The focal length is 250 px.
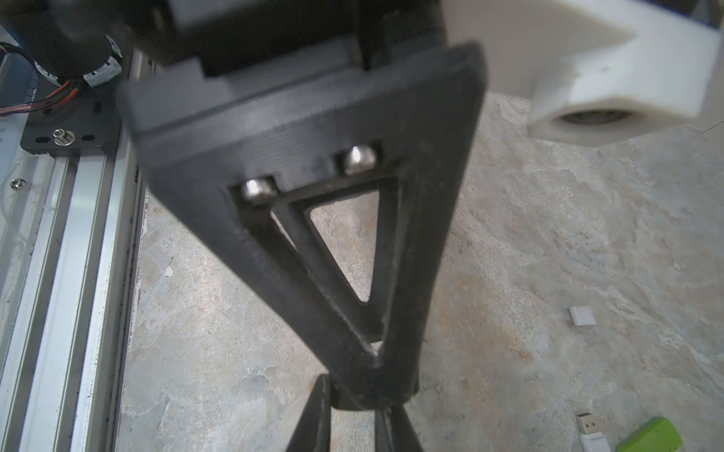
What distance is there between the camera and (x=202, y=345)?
20.1cm

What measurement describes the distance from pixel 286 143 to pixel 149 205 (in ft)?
0.851

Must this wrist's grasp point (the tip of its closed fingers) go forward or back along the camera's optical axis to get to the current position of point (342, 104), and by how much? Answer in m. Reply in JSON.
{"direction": "back", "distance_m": 0.051}

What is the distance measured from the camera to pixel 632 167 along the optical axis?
12.45 inches

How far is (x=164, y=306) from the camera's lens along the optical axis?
8.20 inches

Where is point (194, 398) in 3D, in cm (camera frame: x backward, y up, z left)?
(-18.8, -11.0, 11.6)

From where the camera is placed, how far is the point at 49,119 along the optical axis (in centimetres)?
23.7

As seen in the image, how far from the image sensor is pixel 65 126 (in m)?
0.238

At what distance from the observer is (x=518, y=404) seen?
0.211m

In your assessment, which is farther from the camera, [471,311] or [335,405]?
[471,311]

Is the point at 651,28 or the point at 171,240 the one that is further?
the point at 171,240

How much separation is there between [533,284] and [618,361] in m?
0.093

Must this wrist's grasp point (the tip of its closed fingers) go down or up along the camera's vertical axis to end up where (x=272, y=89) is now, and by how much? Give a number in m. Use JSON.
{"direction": "up", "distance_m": 0.075}

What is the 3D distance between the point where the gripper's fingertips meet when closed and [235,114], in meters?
0.090

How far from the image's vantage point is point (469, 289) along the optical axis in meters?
0.243

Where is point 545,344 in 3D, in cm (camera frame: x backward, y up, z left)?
(-23.2, -9.0, -17.7)

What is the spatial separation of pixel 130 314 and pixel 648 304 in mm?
479

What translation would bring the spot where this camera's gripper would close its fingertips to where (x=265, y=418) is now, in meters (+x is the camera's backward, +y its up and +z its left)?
(-0.093, -0.073, 0.065)

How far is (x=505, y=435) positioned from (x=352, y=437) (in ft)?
0.404

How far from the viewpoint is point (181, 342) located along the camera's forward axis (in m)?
0.200

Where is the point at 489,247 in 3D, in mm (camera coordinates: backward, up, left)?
(-261, -8, -142)

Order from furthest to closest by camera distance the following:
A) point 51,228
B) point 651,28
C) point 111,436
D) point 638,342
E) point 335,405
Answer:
1. point 638,342
2. point 51,228
3. point 111,436
4. point 335,405
5. point 651,28

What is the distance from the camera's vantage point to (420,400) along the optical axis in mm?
204

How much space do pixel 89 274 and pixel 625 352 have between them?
0.478m

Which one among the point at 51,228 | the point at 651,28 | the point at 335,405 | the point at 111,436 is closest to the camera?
the point at 651,28

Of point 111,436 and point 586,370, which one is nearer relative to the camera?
point 111,436

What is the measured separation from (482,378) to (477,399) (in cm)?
1.6
